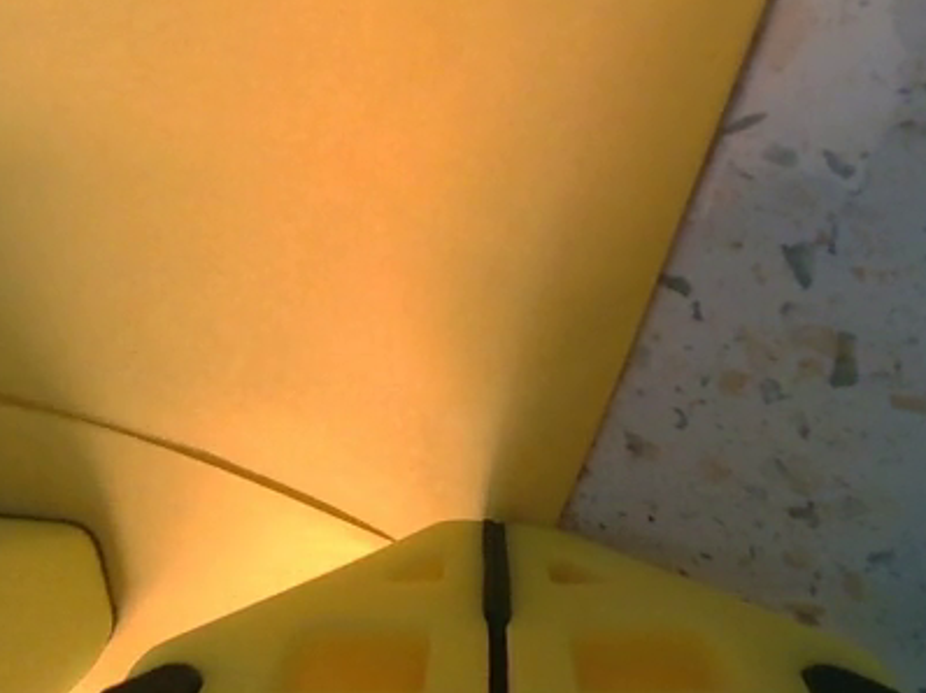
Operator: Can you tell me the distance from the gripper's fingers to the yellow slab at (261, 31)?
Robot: around 5.8cm
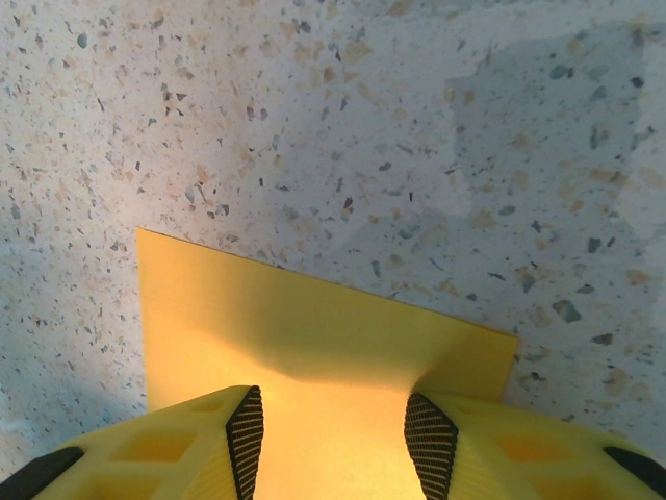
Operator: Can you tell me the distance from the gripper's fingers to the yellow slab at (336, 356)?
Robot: around 1.1cm
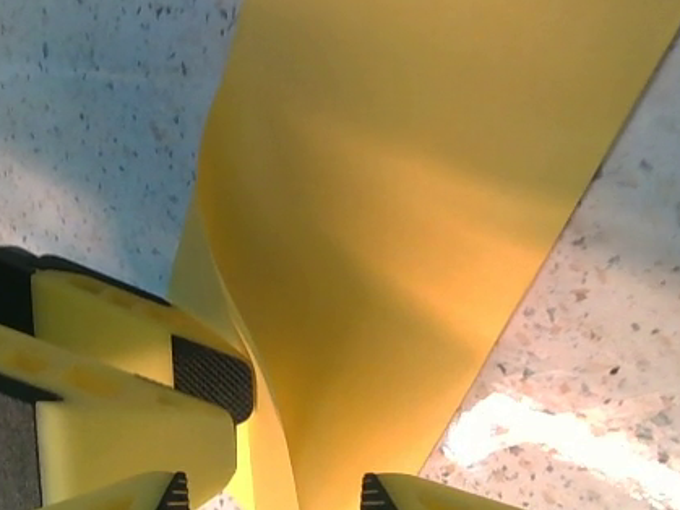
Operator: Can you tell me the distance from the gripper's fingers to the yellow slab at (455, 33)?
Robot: around 9.8cm
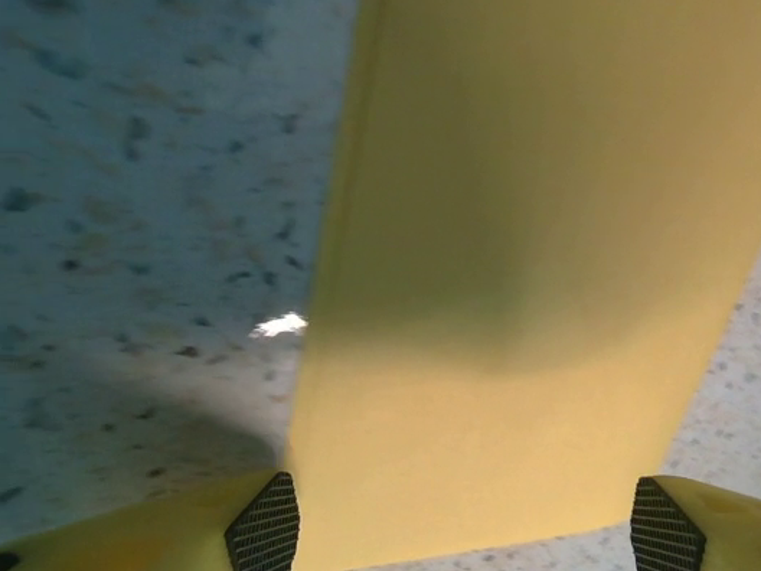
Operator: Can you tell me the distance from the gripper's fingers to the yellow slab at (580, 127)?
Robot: around 6.3cm
